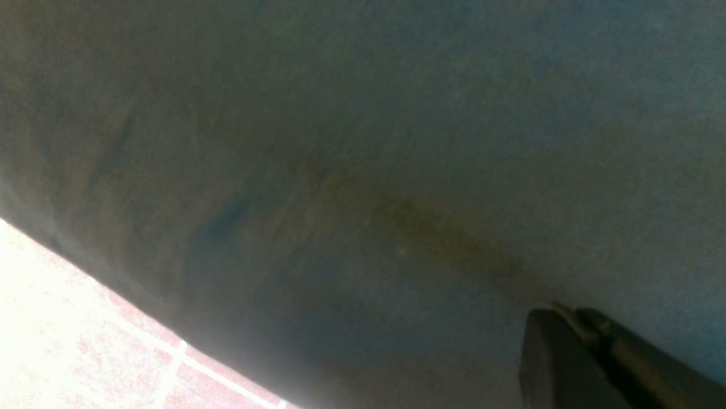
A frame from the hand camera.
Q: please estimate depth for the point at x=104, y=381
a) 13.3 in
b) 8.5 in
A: b)
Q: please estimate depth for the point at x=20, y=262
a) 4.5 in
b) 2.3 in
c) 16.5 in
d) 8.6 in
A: d)
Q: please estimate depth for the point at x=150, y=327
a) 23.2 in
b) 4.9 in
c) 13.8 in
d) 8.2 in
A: d)
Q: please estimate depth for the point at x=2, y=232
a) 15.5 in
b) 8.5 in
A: b)
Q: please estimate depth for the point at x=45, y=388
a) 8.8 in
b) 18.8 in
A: a)
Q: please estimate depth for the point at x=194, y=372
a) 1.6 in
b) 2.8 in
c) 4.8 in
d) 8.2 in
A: d)
